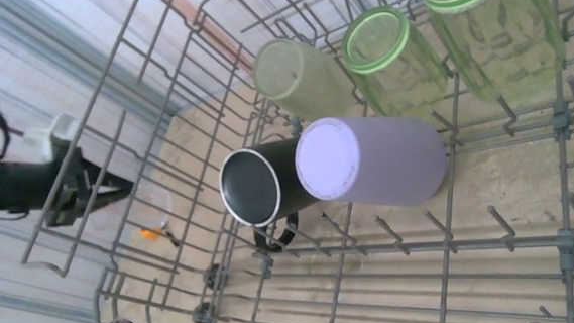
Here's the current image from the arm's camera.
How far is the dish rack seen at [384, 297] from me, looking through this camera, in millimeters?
390 millimeters
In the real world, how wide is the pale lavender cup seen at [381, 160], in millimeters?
67 millimeters
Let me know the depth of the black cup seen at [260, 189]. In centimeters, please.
39.2 centimeters
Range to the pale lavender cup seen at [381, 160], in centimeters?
29.5 centimeters
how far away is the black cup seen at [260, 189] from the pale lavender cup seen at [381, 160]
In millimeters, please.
143 millimeters
